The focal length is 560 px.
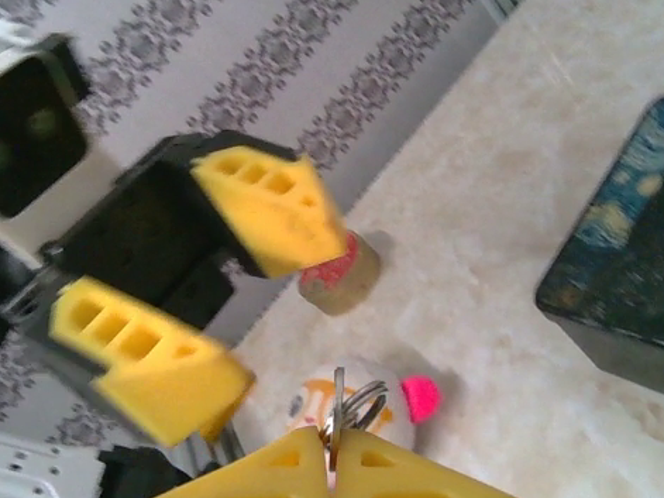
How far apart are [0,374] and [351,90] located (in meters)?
0.621

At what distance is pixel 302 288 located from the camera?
66.2 centimetres

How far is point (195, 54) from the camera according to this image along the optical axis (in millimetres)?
713

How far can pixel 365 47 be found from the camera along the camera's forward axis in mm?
798

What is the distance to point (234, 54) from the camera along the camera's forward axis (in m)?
0.732

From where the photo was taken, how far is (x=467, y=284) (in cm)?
53.0

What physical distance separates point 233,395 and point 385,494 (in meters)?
0.092

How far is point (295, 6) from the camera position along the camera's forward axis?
74.4cm

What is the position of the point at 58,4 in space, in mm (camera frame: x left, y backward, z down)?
(320, -640, -286)

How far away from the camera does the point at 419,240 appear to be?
24.63 inches

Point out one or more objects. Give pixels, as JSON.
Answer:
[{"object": "thin silvery key", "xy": [337, 401]}]

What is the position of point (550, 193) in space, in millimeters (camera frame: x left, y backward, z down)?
(-206, -525, -52)

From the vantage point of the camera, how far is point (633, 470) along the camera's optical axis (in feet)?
1.094

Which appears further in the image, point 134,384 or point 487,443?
point 487,443

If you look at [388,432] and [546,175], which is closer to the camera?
[388,432]

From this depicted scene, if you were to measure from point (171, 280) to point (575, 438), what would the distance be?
0.293 meters

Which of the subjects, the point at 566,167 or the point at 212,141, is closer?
the point at 212,141

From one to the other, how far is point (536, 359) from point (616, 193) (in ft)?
0.464
